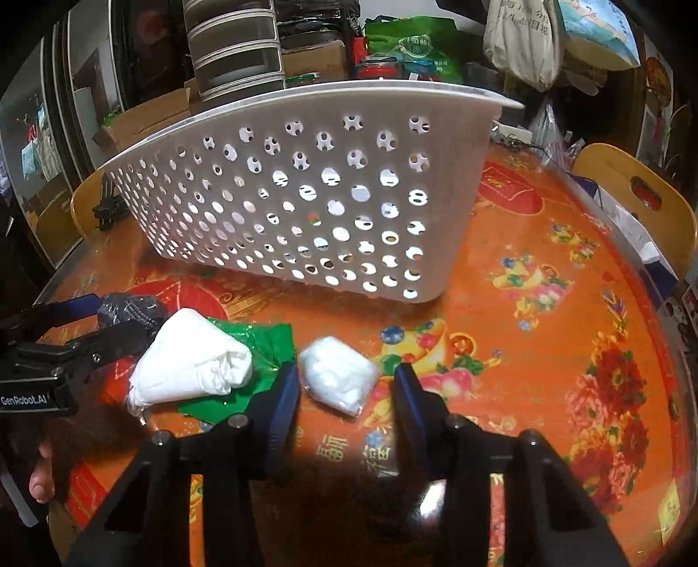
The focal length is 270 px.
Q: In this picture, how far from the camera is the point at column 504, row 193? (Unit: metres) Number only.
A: 0.265
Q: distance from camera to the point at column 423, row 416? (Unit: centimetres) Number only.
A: 8.4
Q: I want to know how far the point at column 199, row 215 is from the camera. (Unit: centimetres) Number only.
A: 14.1
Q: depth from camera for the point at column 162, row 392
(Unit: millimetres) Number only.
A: 110
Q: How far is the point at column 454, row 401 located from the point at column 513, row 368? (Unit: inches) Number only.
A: 1.7
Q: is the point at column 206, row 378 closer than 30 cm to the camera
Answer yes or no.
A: Yes.
